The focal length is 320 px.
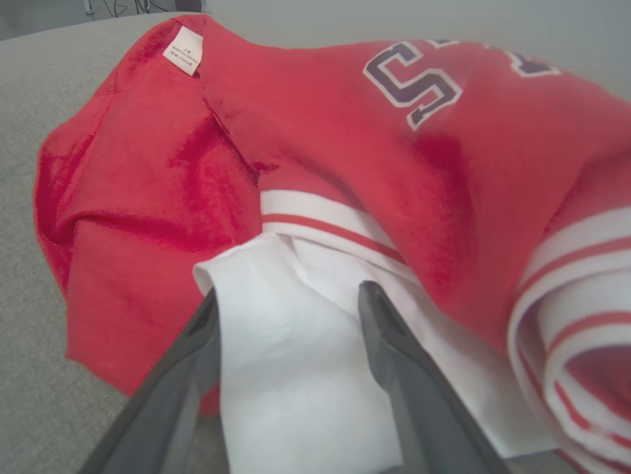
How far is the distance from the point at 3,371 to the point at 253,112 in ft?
0.489

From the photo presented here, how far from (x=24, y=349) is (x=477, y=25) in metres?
0.642

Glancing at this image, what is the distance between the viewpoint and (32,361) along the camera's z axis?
0.370ft

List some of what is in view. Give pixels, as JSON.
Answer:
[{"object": "white fabric panel", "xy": [291, 342]}]

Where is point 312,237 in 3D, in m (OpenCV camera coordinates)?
(-0.001, 0.000, 0.114)

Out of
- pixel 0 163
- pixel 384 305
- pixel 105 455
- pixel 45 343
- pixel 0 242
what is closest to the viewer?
pixel 105 455

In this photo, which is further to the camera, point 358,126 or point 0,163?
point 0,163

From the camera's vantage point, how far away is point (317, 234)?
0.115m

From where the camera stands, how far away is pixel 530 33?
1.569 ft

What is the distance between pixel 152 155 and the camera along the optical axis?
14.8 centimetres

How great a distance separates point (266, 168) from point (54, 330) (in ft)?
0.359

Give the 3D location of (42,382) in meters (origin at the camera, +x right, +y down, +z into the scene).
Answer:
(-0.102, 0.054, 0.108)

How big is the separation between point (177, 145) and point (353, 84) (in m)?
0.088

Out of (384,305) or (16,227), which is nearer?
(384,305)

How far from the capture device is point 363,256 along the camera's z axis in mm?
114

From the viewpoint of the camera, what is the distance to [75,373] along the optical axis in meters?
0.111

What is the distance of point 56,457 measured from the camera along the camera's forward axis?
93 millimetres

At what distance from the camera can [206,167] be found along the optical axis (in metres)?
0.157
